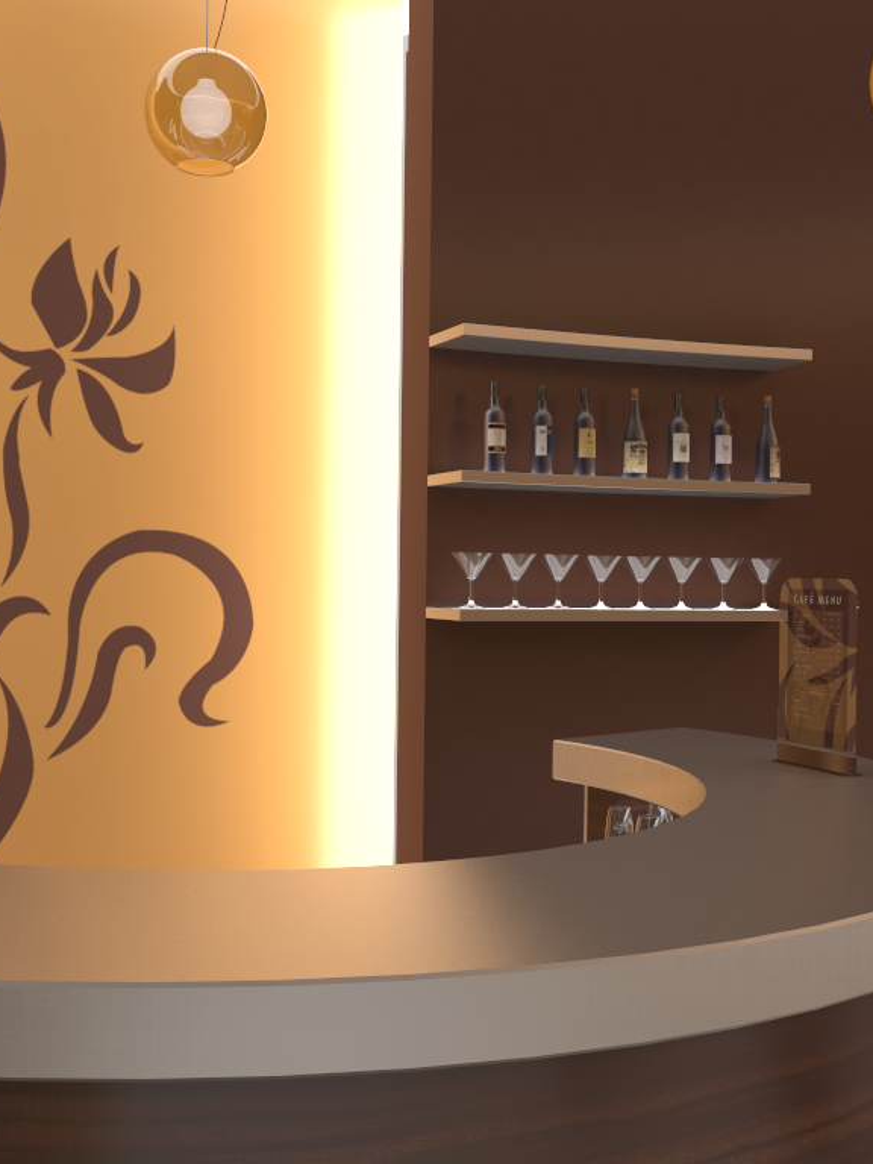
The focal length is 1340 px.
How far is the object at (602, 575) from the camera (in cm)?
439.5
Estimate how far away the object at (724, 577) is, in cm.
453.5
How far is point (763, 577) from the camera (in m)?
4.511
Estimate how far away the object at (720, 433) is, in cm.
452.2
